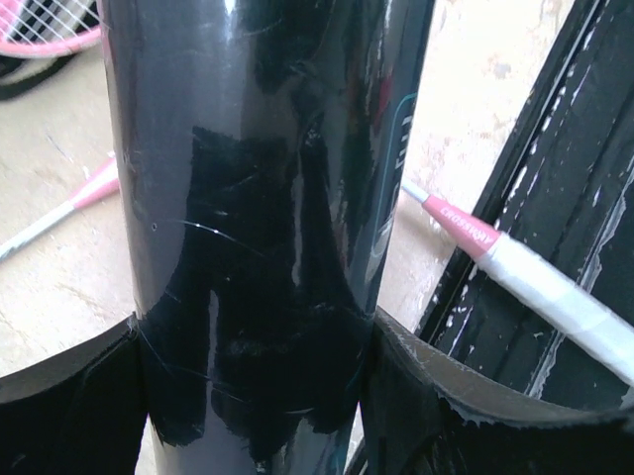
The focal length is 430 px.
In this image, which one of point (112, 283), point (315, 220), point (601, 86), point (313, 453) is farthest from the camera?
point (601, 86)

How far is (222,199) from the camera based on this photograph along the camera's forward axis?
8.2 cm

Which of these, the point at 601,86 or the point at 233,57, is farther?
the point at 601,86

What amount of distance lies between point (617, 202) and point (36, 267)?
1.244ft

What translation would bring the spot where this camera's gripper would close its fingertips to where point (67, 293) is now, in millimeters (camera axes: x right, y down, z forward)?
(-146, 10, 119)

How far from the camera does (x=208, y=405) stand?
103mm

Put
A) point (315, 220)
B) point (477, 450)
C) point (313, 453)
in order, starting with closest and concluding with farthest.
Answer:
point (477, 450)
point (315, 220)
point (313, 453)

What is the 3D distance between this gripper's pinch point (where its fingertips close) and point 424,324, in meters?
0.15

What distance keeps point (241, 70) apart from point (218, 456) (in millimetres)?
94

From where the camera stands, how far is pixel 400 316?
273mm

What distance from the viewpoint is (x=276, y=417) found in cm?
10.5

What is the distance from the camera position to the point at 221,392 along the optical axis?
0.10m

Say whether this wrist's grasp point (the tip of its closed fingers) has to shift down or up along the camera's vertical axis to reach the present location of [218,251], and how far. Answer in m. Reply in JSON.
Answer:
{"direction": "up", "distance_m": 0.023}

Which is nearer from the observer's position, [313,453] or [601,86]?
[313,453]

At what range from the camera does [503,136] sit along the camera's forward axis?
0.964ft

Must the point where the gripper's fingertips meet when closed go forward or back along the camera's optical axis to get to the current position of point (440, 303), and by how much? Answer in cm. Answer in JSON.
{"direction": "forward", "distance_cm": 12.7}

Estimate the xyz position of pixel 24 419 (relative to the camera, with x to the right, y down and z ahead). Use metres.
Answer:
(-0.046, 0.028, 0.063)

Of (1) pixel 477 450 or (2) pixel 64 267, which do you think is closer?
(1) pixel 477 450

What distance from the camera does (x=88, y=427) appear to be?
85mm

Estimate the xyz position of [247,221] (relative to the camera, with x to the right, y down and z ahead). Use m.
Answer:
(-0.014, -0.003, 0.084)

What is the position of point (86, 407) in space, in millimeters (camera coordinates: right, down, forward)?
(-48, 35, 84)

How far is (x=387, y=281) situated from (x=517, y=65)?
176 mm

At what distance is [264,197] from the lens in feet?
0.27

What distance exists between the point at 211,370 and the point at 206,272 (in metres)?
0.03

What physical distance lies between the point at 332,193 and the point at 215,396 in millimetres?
57

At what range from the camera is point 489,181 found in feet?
0.94
